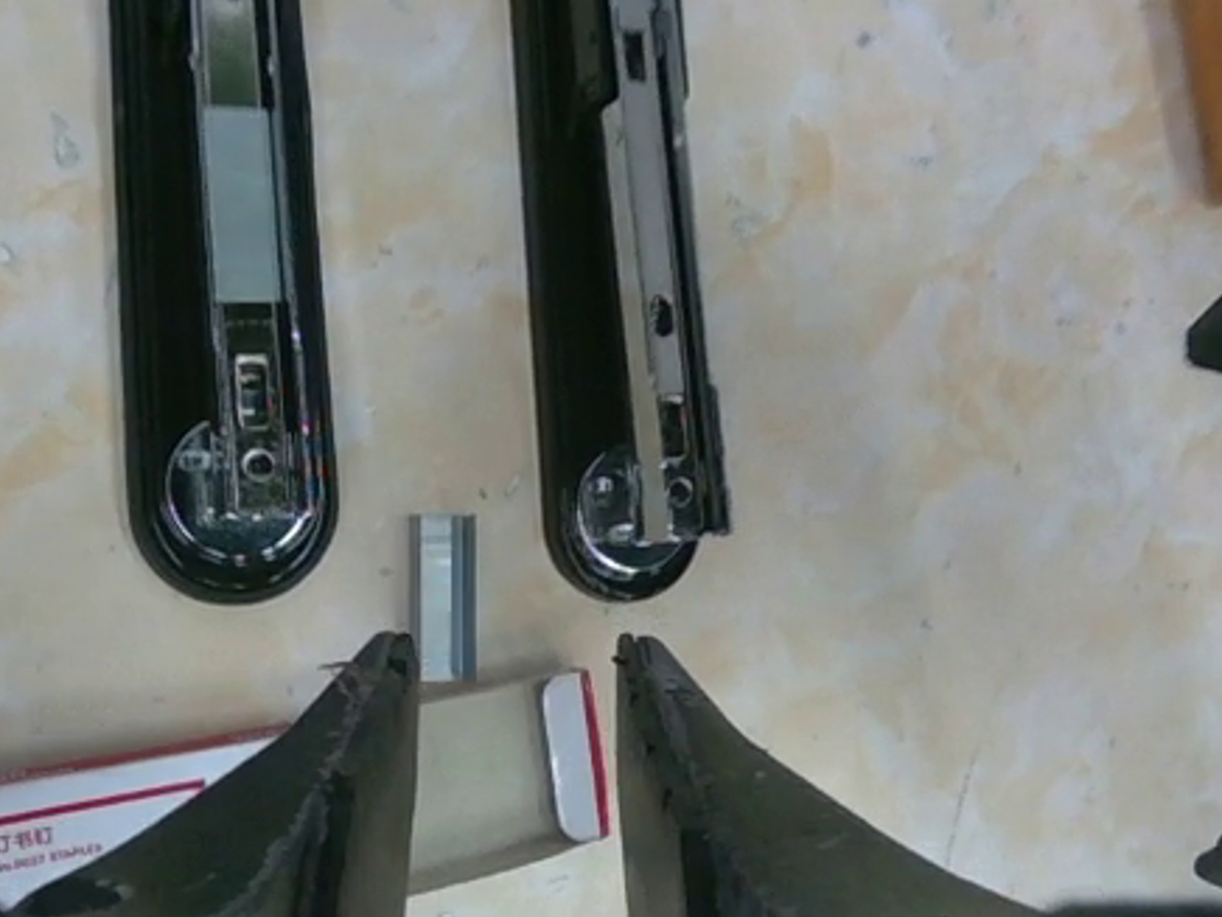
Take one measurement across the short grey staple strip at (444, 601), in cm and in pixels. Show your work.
Real span ≈ 3.7 cm
Edges: (444, 514), (444, 682)
Apparent span = 682 - 514 = 168 px
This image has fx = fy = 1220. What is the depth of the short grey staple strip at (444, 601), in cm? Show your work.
Distance from the camera = focal length × real span / apparent span = 1220 × 3.7 / 168 = 26.9 cm
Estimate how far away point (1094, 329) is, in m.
0.333
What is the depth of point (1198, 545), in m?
0.345
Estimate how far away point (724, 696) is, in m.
0.289
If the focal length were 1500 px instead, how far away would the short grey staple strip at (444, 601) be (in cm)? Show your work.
Distance from the camera = focal length × real span / apparent span = 1500 × 3.7 / 168 = 33.0 cm
